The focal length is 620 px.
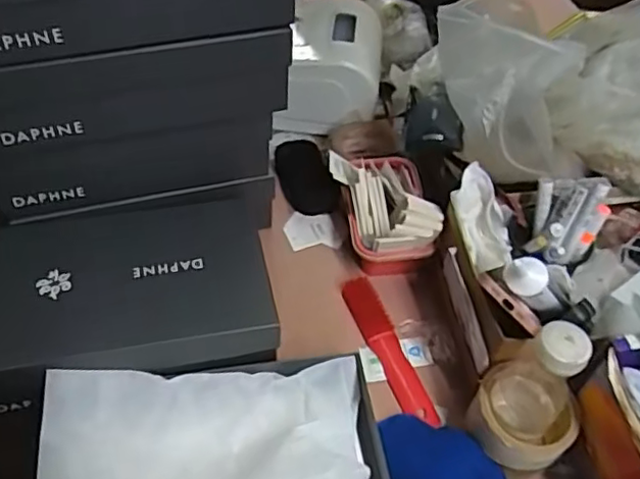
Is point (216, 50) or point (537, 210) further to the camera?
point (537, 210)

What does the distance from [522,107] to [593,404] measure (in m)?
0.312

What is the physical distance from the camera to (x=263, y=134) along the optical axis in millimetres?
667

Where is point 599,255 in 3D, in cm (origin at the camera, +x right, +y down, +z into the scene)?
(32.4, 1.8, 73.2)

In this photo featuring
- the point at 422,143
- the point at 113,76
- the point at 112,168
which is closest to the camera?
the point at 113,76

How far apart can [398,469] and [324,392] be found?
100mm

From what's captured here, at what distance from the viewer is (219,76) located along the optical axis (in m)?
0.587

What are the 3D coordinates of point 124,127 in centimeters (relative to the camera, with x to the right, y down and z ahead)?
(-19.2, -10.9, 59.5)

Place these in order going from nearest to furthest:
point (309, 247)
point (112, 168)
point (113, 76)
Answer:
point (113, 76) → point (112, 168) → point (309, 247)

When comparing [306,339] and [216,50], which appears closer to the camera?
[216,50]

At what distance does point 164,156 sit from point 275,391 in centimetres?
27.3

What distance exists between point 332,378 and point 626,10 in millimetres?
492

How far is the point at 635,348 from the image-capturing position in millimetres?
529

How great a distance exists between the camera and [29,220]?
65.7 cm

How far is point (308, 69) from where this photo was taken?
0.825 metres

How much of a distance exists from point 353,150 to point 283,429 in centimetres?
44.5

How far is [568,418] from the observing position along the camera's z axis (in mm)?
548

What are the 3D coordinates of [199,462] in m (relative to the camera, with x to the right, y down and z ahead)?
(-0.112, 0.208, 0.571)

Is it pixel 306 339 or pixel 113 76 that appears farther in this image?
pixel 306 339

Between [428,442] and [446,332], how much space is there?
125 millimetres

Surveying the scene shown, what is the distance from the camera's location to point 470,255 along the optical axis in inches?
26.10

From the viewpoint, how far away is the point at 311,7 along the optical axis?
0.885m

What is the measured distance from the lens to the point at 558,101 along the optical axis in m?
0.705
